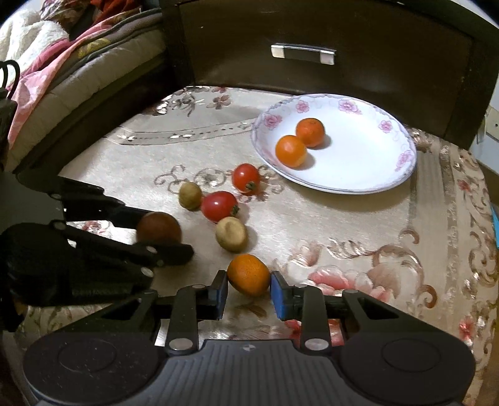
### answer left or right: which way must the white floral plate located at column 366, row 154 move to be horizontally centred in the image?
left

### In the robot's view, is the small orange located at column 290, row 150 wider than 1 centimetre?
yes

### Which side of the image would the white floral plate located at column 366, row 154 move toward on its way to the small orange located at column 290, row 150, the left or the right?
left

